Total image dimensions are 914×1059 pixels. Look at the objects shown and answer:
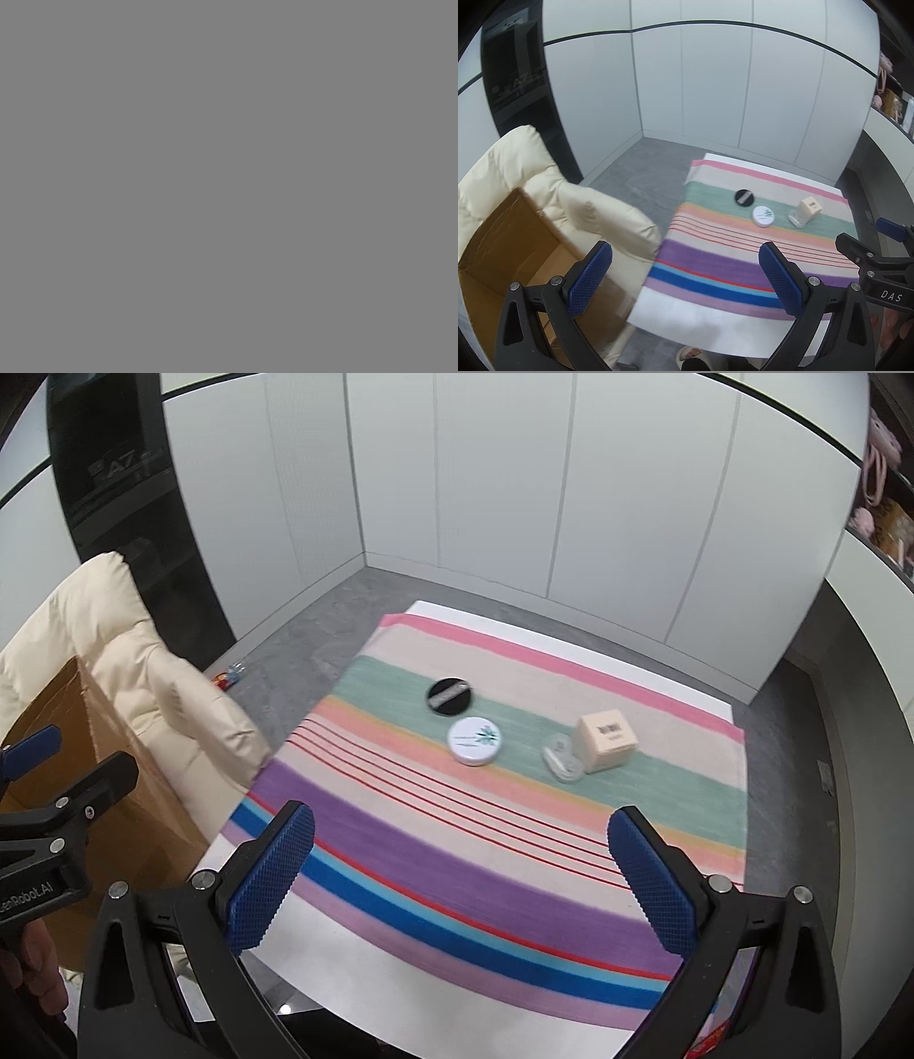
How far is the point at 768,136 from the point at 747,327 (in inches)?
47.58

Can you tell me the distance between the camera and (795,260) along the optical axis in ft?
1.042

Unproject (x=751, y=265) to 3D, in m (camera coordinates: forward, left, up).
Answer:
(0.321, -0.139, -0.150)

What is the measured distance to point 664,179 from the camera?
1.193 meters

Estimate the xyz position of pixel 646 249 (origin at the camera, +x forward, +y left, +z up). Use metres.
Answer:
(0.354, 0.081, -0.121)

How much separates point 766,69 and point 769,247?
1.166m

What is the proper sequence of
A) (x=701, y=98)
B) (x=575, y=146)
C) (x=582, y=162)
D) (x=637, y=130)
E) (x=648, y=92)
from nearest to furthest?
1. (x=575, y=146)
2. (x=582, y=162)
3. (x=701, y=98)
4. (x=648, y=92)
5. (x=637, y=130)

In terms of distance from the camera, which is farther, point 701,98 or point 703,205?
point 701,98

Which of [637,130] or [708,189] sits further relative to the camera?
[637,130]

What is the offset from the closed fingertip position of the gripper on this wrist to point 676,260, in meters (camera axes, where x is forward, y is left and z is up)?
(0.203, 0.017, -0.101)

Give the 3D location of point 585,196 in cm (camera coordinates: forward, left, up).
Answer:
(36.2, 23.2, -0.9)

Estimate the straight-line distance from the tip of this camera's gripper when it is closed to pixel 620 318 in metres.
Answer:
0.239

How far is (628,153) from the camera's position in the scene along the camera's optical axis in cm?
142.9

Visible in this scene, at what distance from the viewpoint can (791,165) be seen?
1.175m

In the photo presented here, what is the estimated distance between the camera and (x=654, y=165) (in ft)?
4.281

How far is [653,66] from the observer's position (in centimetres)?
107.9

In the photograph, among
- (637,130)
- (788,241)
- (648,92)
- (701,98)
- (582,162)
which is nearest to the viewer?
(788,241)

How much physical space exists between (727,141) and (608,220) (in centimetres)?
117.4

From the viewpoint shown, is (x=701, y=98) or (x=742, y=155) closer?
(x=701, y=98)

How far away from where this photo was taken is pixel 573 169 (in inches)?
38.94

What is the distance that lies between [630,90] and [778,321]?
1593mm

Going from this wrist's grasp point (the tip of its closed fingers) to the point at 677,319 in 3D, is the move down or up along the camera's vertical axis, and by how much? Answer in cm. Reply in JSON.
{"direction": "down", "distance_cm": 19.0}

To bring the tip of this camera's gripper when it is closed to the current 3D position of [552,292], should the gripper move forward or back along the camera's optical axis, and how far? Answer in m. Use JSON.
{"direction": "back", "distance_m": 0.079}

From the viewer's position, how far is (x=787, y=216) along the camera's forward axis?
15.80 inches

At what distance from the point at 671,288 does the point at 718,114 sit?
1.194m

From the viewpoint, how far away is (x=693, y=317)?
25.5cm

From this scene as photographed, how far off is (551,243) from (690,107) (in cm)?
124.6
